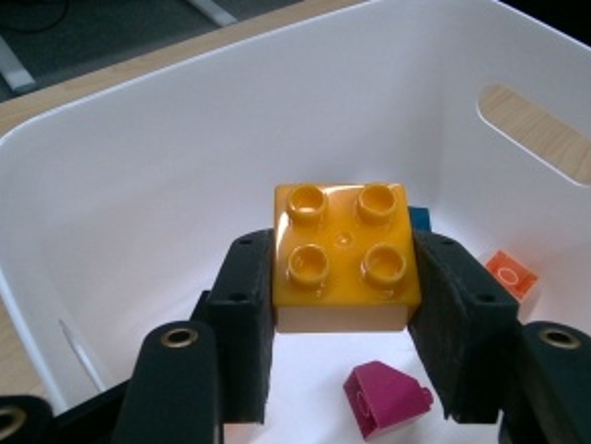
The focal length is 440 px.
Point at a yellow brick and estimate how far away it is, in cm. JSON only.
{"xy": [343, 267], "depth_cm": 9.5}
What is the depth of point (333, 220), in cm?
10.1
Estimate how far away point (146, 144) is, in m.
0.185
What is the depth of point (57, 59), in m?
1.449
